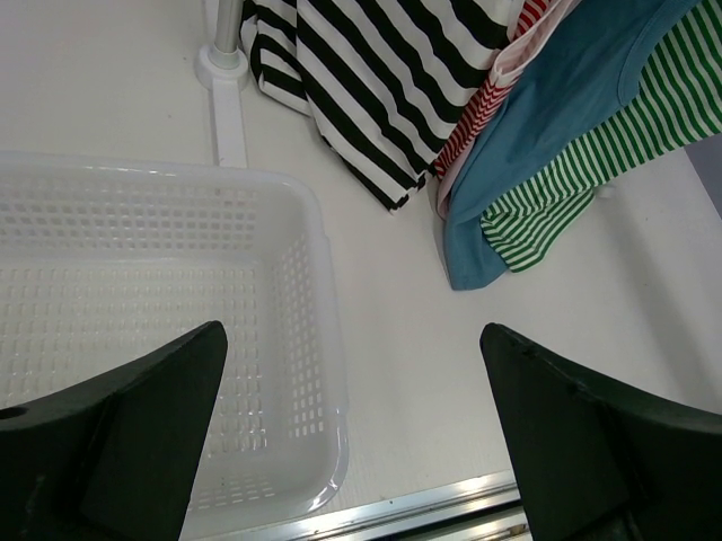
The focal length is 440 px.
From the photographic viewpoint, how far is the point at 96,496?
0.247 ft

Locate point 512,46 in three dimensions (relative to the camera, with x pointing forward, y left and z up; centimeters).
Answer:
(37.8, -13.0, 19.8)

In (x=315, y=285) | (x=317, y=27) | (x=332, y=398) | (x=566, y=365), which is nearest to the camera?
(x=566, y=365)

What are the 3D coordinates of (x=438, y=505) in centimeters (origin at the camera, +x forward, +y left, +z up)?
(41.4, -7.2, -21.9)

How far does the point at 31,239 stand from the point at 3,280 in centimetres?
4.4

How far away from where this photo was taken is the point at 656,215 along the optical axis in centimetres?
68.5

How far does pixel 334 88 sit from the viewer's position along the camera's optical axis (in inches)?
20.14

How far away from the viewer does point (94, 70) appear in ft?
1.584

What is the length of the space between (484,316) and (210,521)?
356 millimetres

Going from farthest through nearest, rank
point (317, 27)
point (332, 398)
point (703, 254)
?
1. point (703, 254)
2. point (317, 27)
3. point (332, 398)

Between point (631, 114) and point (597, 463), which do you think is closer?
point (597, 463)

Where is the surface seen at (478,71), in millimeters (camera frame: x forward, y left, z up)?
(395, -105, 184)

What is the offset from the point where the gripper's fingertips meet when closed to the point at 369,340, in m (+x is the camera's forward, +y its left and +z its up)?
(0.308, -0.009, -0.050)

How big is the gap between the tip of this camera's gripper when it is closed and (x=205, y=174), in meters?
0.262

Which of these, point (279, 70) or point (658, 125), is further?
point (279, 70)

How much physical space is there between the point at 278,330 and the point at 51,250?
0.210 m

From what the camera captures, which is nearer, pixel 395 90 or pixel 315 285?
pixel 315 285

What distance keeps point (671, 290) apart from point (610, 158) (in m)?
0.262

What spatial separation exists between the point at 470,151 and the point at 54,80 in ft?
1.524

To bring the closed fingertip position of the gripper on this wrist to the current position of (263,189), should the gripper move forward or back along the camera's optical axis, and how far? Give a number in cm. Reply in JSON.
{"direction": "forward", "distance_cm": 22.7}

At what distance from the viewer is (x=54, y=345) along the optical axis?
36.5 centimetres

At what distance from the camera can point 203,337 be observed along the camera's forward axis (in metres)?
0.127

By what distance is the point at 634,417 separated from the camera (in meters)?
0.069

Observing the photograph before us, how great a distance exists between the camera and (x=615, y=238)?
0.635m

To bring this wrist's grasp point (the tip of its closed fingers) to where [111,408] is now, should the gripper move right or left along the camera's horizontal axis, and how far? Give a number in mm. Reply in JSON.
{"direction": "left", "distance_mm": 44}

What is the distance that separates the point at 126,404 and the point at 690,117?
53.7 centimetres

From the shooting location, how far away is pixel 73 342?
0.371m
